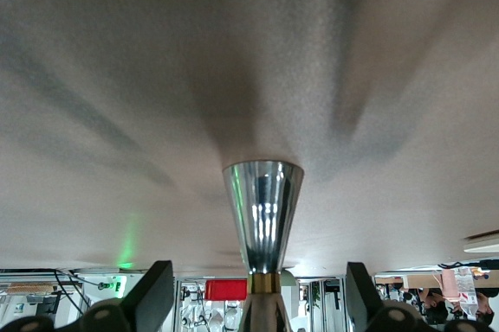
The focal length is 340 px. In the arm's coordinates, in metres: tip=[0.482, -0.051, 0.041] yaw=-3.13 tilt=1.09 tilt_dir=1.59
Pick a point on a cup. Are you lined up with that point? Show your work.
Cup: at (262, 207)
Going straight down, the gripper lands at: (257, 183)
Offset right in the picture ≈ 0.003 m
Offset up in the picture ≈ 0.026 m, ignoring height (the point only appears below the landing spot because of the viewpoint)
Picture right, in the arm's axes = (cos(yaw), sin(yaw)) = (cos(-3.13), sin(-3.13)) = (-1.000, -0.012)
Picture up, in the arm's axes = (-sin(yaw), cos(yaw)) = (0.012, -1.000)
Move = offset right · picture right + offset up · picture up = 0.003 · (-1.000, -0.012) + 0.026 · (0.012, -1.000) = (-0.003, -0.026) m
New position = tip + move = (0.482, -0.051) + (-0.003, -0.026) = (0.479, -0.077) m
Distance to move = √((-0.003)² + (-0.026)²) = 0.026 m
Lined up (within 0.02 m)? 0.026 ≥ 0.02, so no
